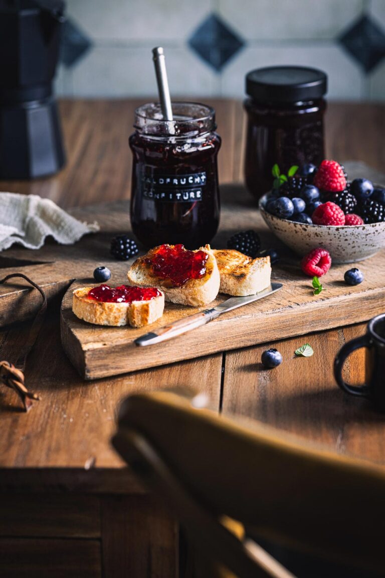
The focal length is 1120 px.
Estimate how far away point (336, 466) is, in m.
0.560
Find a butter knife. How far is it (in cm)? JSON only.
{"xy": [202, 318], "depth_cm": 85.5}
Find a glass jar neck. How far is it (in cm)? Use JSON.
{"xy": [180, 122], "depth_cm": 93.6}
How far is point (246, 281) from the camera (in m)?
0.891
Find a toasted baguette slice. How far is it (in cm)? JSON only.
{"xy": [182, 292], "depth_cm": 87.6}
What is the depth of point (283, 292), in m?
0.915
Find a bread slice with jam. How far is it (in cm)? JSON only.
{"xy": [179, 273], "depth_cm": 88.7}
